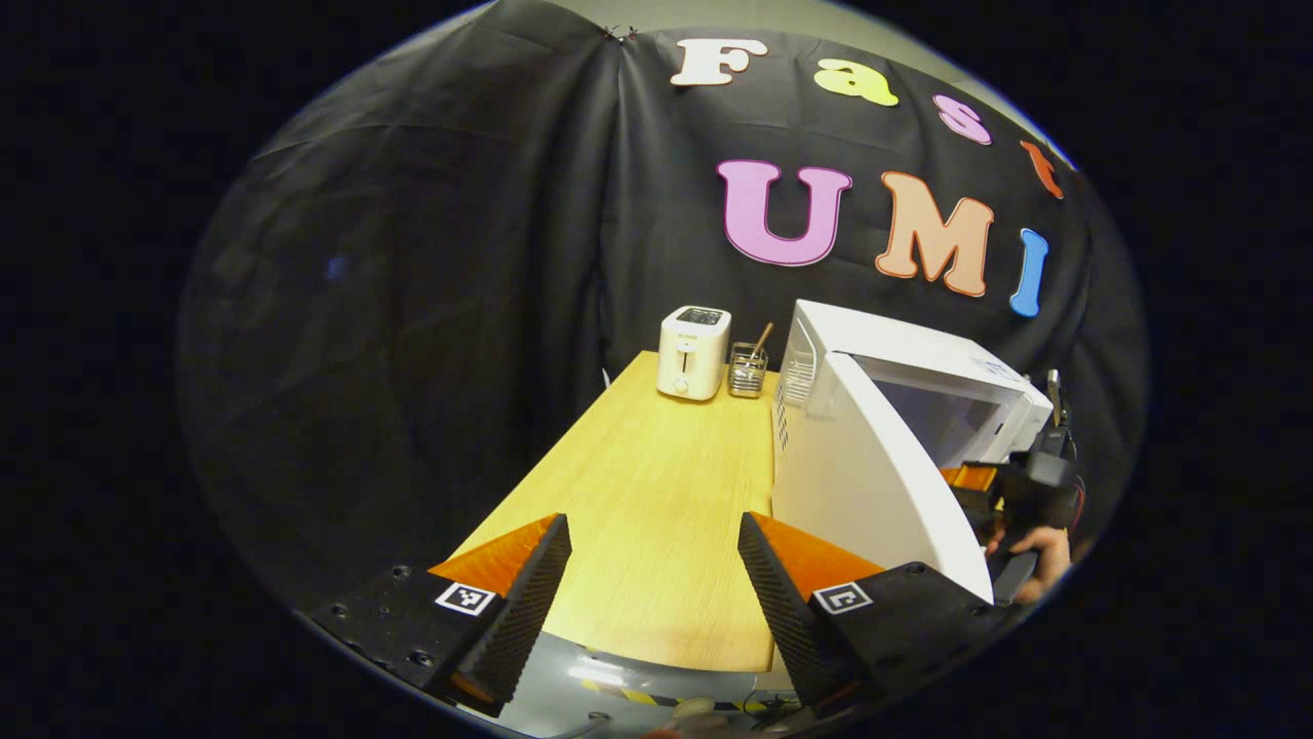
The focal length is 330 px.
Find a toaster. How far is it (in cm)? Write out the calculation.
Location: (693, 352)
Edge pixels: (658, 348), (725, 358)
Size in pixels = √((725 - 658)² + (358 - 348)²) = 68 px
Actual size ≈ 12.8 cm
Distance = focal length · actual size / size in pixels = 330 · 12.8 / 68 = 62.1 cm
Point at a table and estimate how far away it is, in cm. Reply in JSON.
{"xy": [658, 513], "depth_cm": 36.3}
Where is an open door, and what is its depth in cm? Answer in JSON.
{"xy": [872, 482], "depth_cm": 17.1}
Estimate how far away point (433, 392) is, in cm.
42.6
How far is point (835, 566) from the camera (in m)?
0.083
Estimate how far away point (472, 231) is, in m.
0.426
